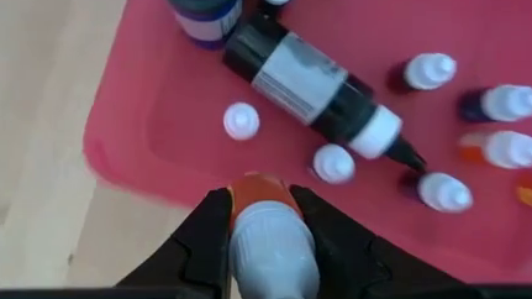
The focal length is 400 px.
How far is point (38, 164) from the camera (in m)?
0.243
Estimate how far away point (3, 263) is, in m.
0.242
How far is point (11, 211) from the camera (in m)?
0.243
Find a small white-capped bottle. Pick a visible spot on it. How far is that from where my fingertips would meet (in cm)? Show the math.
Where the fingertips would meet: at (255, 198), depth ≈ 11.0 cm
Small white-capped bottle: at (509, 150), depth ≈ 19.1 cm
Ahead = object depth − fingertip depth = 19.1 − 11.0 = 8.1 cm
Right of the fingertips ≈ 13.1 cm
Down from the fingertips ≈ -0.9 cm
Distance = √(ahead² + right² + down²) = √(8.1² + 13.1² + (-0.9)²) = 15.4 cm
